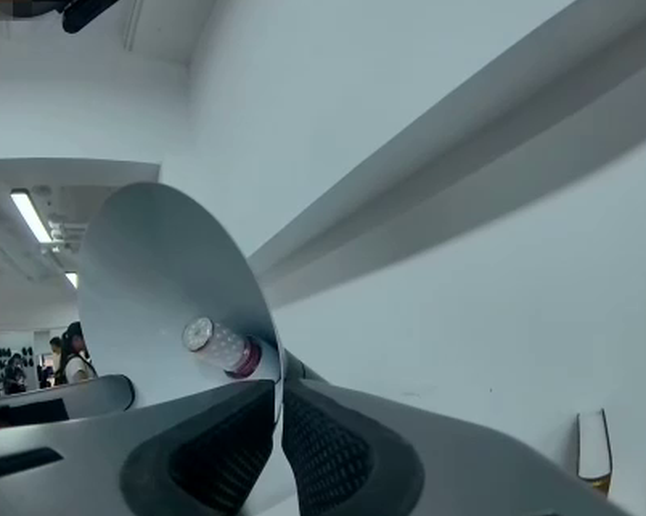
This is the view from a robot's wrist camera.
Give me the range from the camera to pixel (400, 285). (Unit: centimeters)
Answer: 53.2 cm
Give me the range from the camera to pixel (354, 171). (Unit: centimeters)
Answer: 42.2 cm
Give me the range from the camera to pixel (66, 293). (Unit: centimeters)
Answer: 366.9 cm
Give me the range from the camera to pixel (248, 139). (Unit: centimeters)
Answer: 67.9 cm
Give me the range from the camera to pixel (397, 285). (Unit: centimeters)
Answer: 53.7 cm
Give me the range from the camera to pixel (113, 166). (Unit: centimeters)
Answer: 86.0 cm
